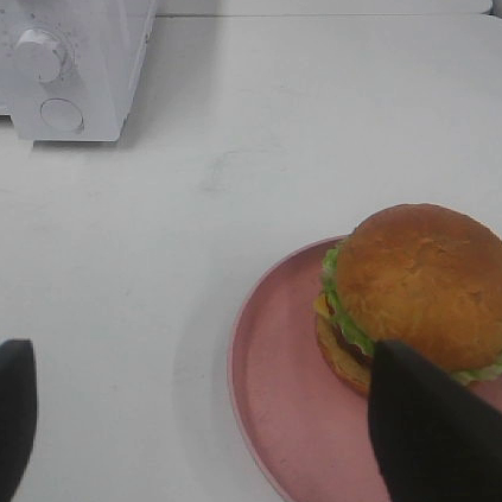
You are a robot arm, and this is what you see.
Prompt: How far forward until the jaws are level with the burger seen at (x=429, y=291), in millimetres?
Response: Still 171 millimetres.

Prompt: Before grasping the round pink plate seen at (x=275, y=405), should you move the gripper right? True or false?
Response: True

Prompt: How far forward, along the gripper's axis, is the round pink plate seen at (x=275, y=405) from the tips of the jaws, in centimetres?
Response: Estimated 20.4 centimetres.

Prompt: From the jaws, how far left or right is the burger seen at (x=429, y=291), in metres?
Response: Best guess: 0.119 metres to the right.

